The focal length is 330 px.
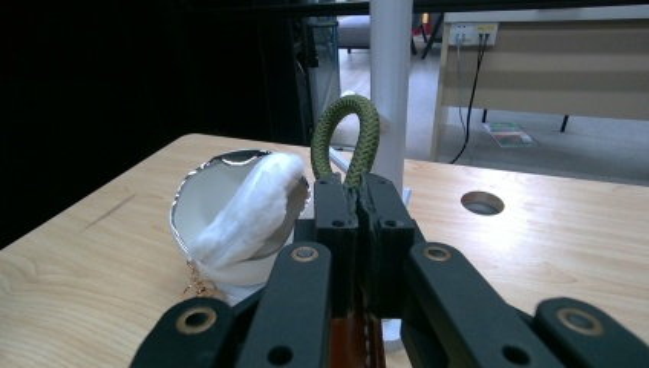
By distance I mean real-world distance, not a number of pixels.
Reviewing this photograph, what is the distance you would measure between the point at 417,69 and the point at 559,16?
190.6 cm

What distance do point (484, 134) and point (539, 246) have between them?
168.8 centimetres

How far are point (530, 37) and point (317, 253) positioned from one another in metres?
1.44

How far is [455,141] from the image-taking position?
70.38 inches

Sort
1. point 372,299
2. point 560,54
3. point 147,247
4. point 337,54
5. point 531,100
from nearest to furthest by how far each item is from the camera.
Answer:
point 372,299 → point 147,247 → point 560,54 → point 531,100 → point 337,54

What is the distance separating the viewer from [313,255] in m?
0.07

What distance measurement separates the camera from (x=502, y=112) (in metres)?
2.06

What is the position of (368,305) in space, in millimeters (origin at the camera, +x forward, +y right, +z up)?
(86, 12, -31)

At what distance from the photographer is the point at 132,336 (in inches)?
11.78

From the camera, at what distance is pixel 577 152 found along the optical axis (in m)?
1.62

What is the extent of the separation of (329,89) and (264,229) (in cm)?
155.7

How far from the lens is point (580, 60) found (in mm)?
1171

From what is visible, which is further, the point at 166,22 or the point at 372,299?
the point at 166,22

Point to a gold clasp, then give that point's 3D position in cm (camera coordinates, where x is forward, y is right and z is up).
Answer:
[198, 289], at (33.8, -12.7, -10.6)

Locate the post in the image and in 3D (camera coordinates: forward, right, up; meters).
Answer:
[391, 75], at (0.173, 0.036, 0.057)

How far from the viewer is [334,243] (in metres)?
0.08

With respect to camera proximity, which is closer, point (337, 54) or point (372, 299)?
point (372, 299)

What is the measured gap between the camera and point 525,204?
40.0 cm

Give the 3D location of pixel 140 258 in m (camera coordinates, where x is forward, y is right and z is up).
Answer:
(0.382, -0.212, -0.085)
